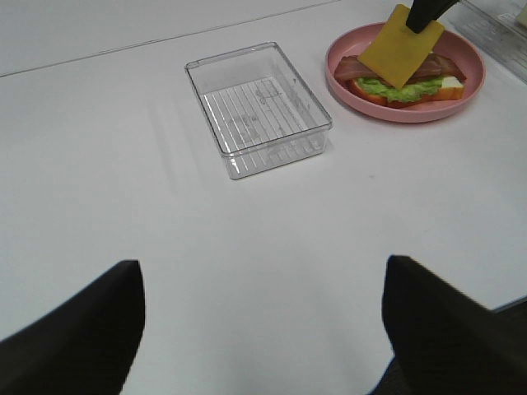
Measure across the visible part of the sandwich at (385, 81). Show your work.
True size: about 16.5 cm
Edge pixels: (339, 83), (465, 78)
Size in pixels = sqrt((465 - 339)^2 + (83 - 78)^2) = 126 px
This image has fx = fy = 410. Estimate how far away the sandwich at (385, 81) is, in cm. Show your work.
Depth = focal length * true size / size in pixels = 410 * 16.5 / 126 = 53.7 cm
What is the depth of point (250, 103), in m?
0.56
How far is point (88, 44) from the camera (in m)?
0.68
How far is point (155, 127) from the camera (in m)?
0.54
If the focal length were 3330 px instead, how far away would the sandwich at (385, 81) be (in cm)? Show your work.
Depth = focal length * true size / size in pixels = 3330 * 16.5 / 126 = 436.1 cm
